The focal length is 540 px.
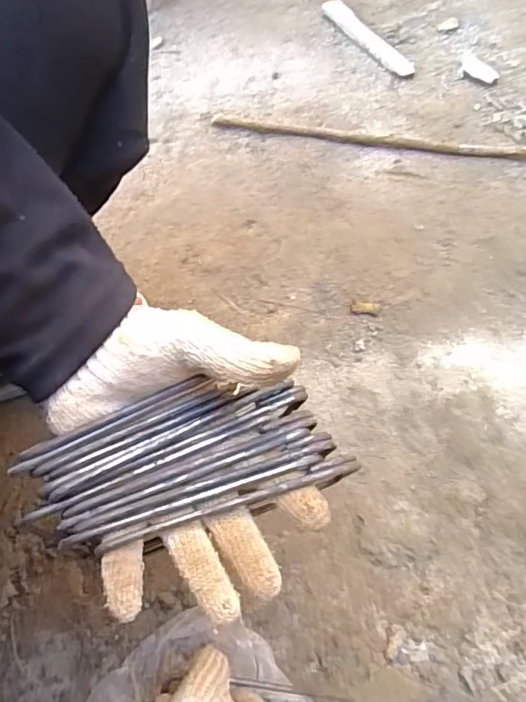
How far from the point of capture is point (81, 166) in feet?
1.155

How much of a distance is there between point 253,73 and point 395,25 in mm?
190

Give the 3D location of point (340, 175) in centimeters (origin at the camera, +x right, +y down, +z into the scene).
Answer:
(8.7, -20.1, 62.8)

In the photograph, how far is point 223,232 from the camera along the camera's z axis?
1.983ft

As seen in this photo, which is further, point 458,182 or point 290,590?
point 458,182

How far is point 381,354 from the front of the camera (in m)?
0.559

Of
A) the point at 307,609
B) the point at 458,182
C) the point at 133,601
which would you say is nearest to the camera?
the point at 133,601

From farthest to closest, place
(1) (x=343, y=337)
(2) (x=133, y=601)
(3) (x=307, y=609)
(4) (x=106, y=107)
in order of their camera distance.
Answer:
(1) (x=343, y=337)
(3) (x=307, y=609)
(4) (x=106, y=107)
(2) (x=133, y=601)

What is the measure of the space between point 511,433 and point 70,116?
0.472m

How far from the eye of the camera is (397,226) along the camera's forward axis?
613mm

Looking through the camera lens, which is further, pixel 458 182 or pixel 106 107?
pixel 458 182

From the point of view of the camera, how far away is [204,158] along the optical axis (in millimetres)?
631

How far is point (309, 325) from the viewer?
22.50 inches

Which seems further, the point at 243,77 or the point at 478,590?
the point at 243,77

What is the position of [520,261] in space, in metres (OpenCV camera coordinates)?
(0.277, -0.097, 0.607)

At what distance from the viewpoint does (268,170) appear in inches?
24.72

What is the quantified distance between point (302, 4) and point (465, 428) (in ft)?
1.865

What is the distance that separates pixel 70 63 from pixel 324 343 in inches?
13.76

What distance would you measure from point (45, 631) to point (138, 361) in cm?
33.5

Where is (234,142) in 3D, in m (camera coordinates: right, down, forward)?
(-0.035, -0.245, 0.637)

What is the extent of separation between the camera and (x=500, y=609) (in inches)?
19.52

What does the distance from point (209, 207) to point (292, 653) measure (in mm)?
454

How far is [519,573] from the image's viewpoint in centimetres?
50.6
